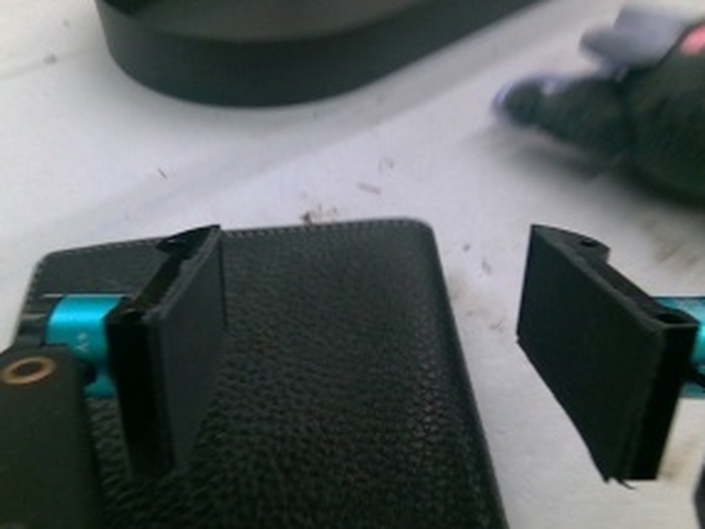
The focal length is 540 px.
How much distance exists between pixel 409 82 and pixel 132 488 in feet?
0.64

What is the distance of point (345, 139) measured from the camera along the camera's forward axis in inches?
8.17

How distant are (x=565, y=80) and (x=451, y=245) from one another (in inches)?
2.93

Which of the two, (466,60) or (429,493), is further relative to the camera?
(466,60)

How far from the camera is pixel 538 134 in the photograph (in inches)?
8.47

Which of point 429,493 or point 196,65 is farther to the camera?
point 196,65

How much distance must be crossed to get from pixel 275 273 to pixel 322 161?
0.06 meters

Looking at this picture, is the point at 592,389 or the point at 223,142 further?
the point at 223,142

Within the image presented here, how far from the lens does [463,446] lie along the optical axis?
0.12m

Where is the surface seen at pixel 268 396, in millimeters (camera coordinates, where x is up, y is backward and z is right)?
(-31, -127, -20)

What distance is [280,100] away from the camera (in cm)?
21.5

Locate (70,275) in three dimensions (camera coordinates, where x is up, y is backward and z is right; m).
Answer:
(-0.003, -0.140, -0.076)

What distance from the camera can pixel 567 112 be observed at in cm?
18.6

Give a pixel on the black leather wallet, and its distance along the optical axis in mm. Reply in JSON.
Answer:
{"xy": [335, 396], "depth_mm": 128}

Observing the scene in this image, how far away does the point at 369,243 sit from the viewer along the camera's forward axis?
0.527 feet

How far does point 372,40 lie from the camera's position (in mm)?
214

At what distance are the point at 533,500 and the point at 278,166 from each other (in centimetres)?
13.3

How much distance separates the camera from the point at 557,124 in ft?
0.62
